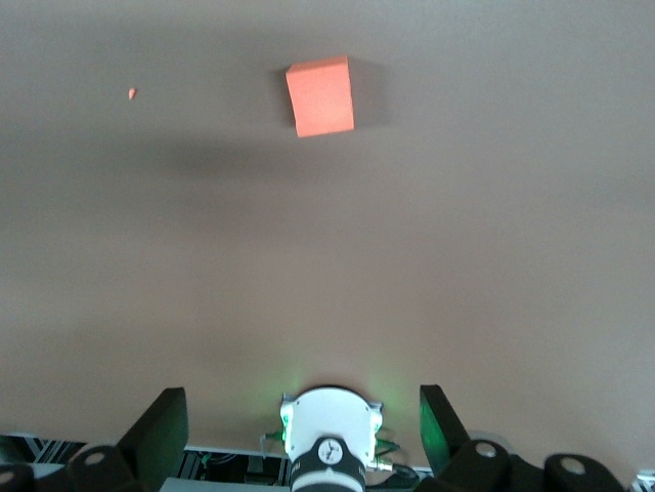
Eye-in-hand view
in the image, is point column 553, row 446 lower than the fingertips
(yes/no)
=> Yes.
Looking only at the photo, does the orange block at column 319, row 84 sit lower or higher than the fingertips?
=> Higher.
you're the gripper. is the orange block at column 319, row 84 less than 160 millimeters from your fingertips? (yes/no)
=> No.
